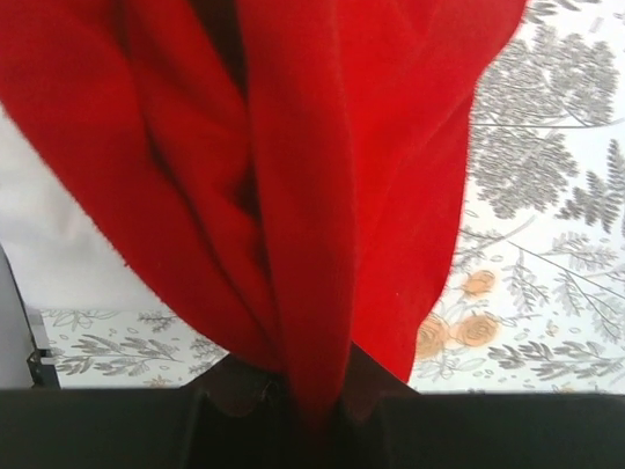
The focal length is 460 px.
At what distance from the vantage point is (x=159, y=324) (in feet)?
1.008

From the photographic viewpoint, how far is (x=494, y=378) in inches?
3.27

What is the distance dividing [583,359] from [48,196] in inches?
14.98

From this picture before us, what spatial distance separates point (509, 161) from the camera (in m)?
0.272

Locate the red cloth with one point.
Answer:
(329, 193)

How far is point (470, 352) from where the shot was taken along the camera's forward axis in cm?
9.6

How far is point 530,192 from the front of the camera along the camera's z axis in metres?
0.281

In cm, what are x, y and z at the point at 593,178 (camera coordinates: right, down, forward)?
(17.2, -3.4, 27.9)

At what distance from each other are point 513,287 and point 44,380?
352 mm

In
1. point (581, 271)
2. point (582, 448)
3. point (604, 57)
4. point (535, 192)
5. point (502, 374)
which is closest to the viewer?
point (582, 448)

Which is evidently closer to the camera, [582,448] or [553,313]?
[582,448]

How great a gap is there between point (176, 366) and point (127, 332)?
0.741 feet

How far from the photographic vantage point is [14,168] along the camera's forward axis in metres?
0.243

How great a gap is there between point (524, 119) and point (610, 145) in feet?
0.189

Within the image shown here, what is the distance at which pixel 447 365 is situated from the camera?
0.096 meters

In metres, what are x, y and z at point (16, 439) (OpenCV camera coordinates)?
(-0.030, 0.021, 0.045)

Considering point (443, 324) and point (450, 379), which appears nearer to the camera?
point (450, 379)

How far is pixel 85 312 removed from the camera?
0.988 ft
